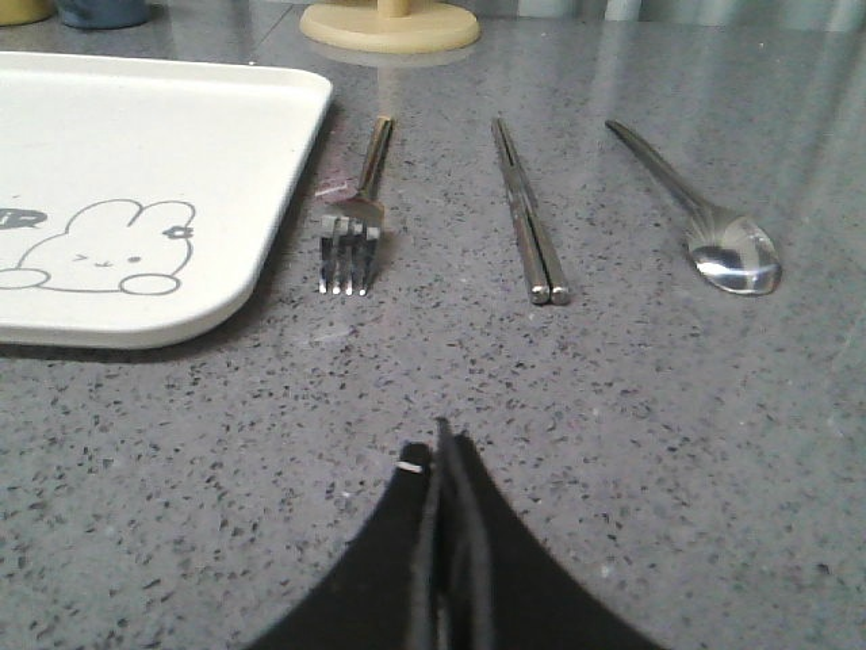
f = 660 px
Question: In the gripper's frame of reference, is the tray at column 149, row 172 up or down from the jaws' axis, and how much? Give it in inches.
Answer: 0.8 in up

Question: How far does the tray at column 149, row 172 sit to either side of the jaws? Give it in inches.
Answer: 5.3 in to the left

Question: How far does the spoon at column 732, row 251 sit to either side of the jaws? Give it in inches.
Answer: 4.6 in to the right

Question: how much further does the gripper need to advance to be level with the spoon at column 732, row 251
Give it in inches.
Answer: 6.4 in

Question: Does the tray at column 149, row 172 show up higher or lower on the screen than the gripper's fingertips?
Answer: higher

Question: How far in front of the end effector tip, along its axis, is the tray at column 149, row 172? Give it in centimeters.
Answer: 21.4 cm

